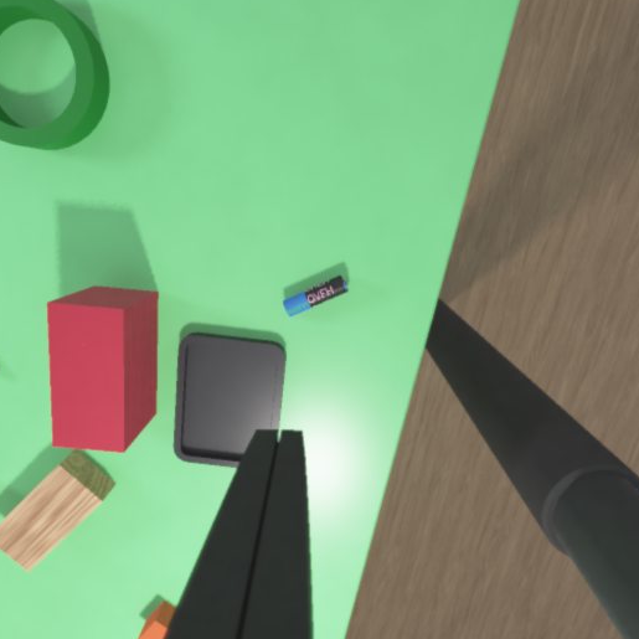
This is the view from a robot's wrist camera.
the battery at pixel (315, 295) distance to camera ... 36.2 cm
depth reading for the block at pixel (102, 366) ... 32.6 cm
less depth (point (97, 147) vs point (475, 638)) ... point (97, 147)
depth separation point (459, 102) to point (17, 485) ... 8.4 cm
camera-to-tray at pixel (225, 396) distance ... 39.6 cm
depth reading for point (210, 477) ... 41.7 cm
